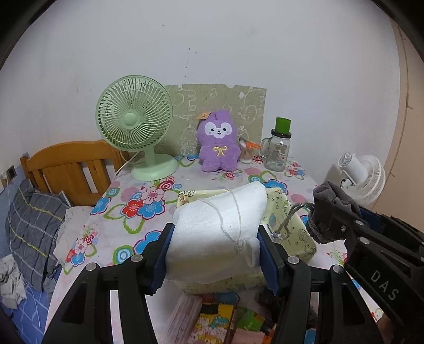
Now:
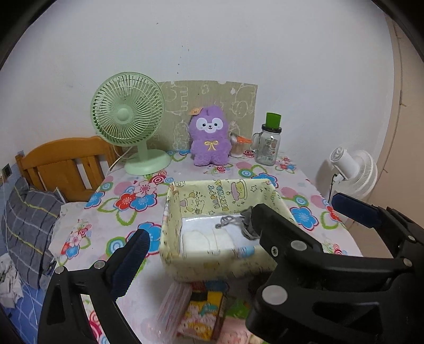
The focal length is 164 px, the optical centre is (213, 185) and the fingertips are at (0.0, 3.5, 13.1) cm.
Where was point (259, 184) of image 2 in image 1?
[270, 193]
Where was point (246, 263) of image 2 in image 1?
[258, 275]
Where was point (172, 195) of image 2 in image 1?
[182, 204]
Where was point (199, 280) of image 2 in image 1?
[209, 292]
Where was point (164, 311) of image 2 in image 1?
[173, 323]
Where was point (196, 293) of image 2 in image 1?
[206, 306]
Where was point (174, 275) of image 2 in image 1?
[184, 286]
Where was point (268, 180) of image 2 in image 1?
[279, 189]
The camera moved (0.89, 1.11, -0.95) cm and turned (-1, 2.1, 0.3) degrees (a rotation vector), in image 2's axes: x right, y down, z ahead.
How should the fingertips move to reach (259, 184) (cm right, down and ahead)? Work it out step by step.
In image 1: (270, 193)
Lens distortion: small
With the camera's turn undone = (270, 193) rotated by (1, -2.1, -0.3) degrees = (263, 190)
Parallax in y = 190 - 184 = 6 px, too small to triangulate
Depth by eye ≈ 31.4 cm
Right of the camera = (x - centre x) · depth / focal length = (259 - 213) · 31.4 / 164 = 8.8 cm
Down from the camera = (y - centre y) · depth / focal length = (184 - 185) · 31.4 / 164 = -0.2 cm
From the fingertips = (right, down, depth) - fingertips = (8.8, -0.2, 31.4) - (0.0, 3.5, 13.1) = (8.8, -3.7, 18.3) cm
Is that point where the fingertips would close? no
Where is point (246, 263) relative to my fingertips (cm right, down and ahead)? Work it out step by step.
In image 1: (258, 275)
Lens distortion: too large to triangulate
Depth by eye ≈ 20.0 cm
Right of the camera ≈ 4.5 cm
Down from the camera ≈ 10.6 cm
From the fingertips = (right, down, depth) - fingertips = (4.5, 10.6, 20.0) - (0.0, 3.5, 13.1) = (4.5, 7.1, 6.9) cm
Is that point where the fingertips would close? no
